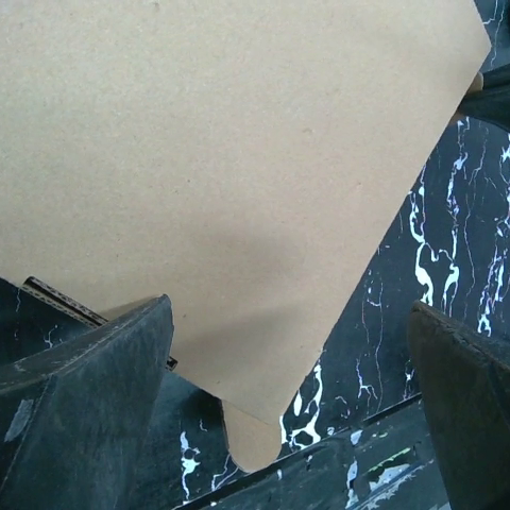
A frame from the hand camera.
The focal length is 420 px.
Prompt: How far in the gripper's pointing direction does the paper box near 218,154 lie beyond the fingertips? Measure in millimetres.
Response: Roughly 44 millimetres.

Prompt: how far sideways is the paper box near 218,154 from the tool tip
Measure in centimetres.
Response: Estimate: 2.5 centimetres left.

